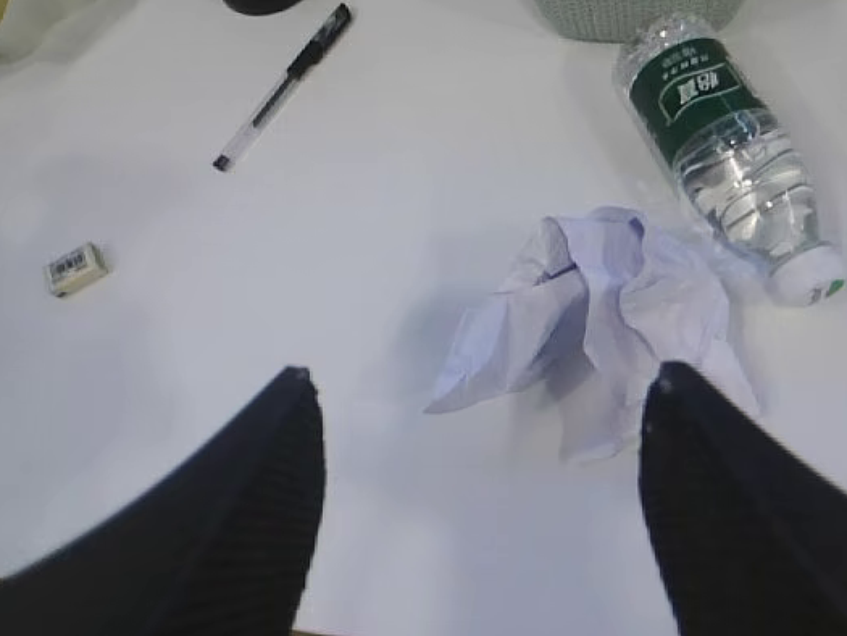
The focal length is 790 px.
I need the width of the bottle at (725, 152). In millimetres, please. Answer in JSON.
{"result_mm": 59}
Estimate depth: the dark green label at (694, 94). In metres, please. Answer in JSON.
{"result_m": 0.413}
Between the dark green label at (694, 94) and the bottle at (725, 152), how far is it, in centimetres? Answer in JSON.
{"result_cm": 3.6}
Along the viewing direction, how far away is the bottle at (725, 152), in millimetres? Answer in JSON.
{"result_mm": 400}
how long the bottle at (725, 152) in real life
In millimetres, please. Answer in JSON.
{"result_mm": 171}
